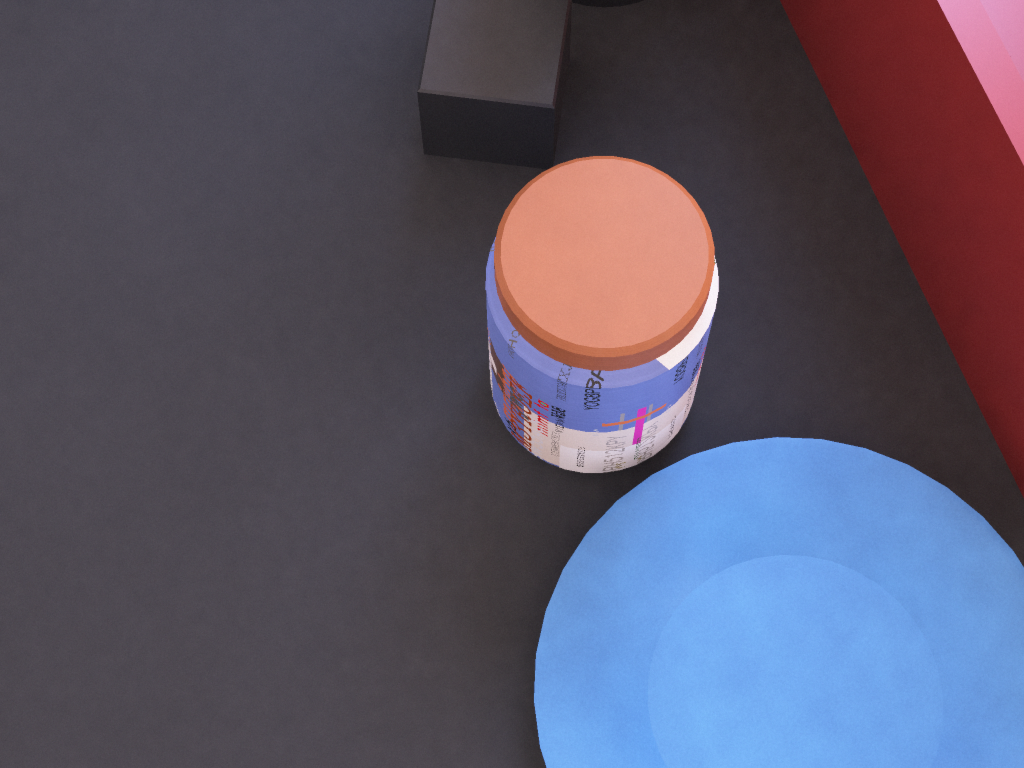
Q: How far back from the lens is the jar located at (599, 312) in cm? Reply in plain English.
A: From the viewpoint of this photo, the jar located at (599, 312) is 54.2 centimeters away.
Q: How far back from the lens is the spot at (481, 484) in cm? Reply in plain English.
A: The depth of the spot at (481, 484) is 63.6 centimeters.
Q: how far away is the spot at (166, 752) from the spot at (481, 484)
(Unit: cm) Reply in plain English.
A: Measured point to point, the spot at (481, 484) and the spot at (166, 752) are 13.5 centimeters apart.
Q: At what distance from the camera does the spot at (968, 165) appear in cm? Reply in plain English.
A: From the lens, the spot at (968, 165) is about 58.2 centimeters away.
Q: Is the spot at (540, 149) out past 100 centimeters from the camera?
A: nope
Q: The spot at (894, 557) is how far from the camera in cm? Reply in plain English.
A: The spot at (894, 557) lies at roughly 61.7 centimeters from the camera.
